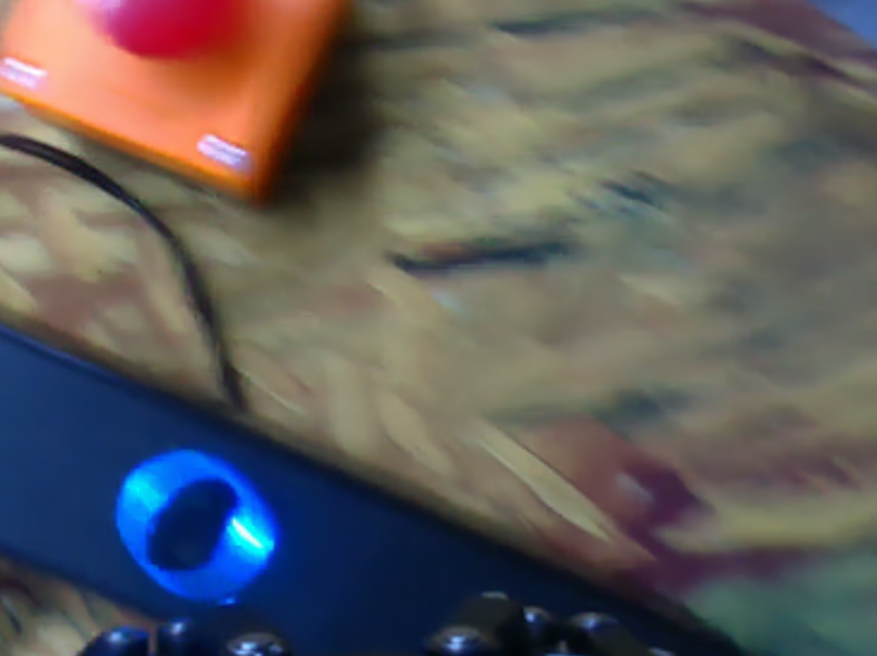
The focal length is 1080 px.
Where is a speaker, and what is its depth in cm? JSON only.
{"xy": [30, 452], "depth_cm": 29.7}
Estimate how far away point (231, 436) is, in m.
0.30
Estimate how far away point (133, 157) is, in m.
0.35
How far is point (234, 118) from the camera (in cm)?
29.0
